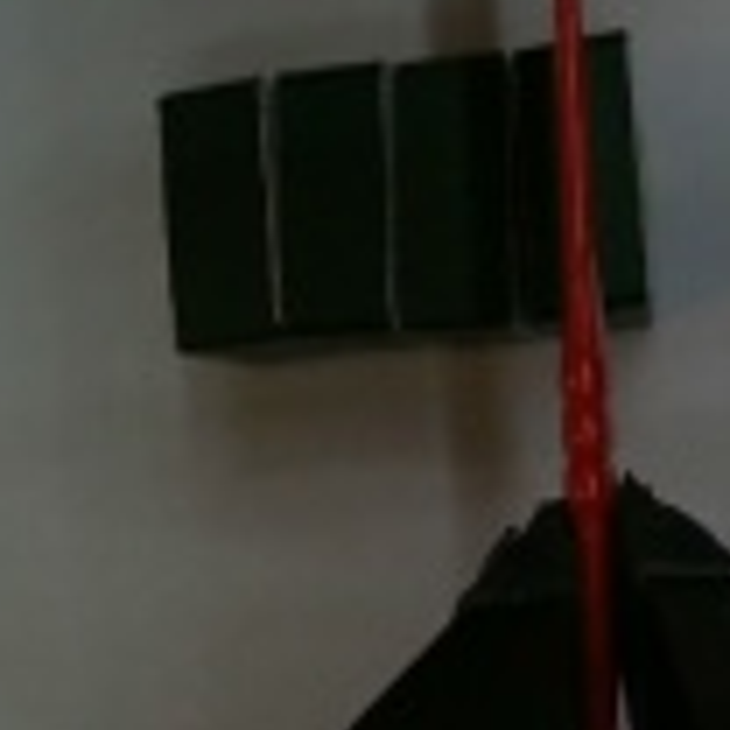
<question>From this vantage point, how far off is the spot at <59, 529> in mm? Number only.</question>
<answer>258</answer>
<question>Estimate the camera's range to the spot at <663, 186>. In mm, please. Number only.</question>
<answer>217</answer>
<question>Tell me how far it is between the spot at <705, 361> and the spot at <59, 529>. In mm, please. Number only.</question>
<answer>145</answer>
